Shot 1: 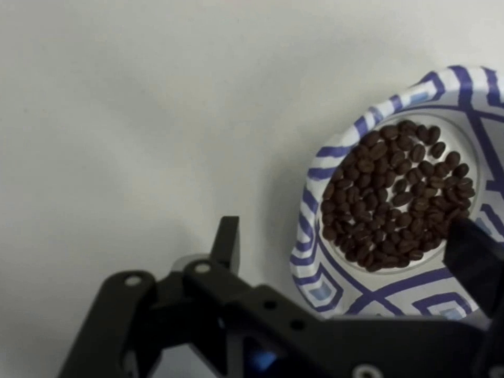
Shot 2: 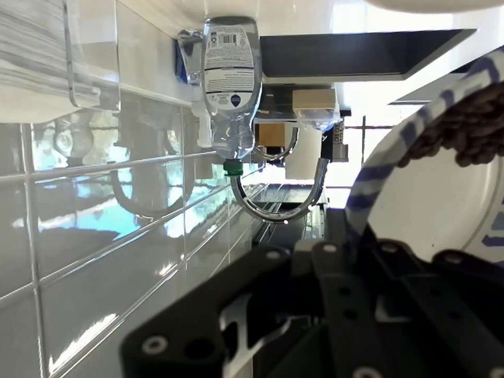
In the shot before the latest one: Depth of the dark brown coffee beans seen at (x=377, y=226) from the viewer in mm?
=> 219 mm
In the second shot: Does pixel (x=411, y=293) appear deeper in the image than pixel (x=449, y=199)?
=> No
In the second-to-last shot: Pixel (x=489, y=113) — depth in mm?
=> 190 mm
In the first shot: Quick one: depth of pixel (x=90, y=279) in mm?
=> 199 mm
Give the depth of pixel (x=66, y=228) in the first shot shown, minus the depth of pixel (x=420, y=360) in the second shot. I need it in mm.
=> 105 mm
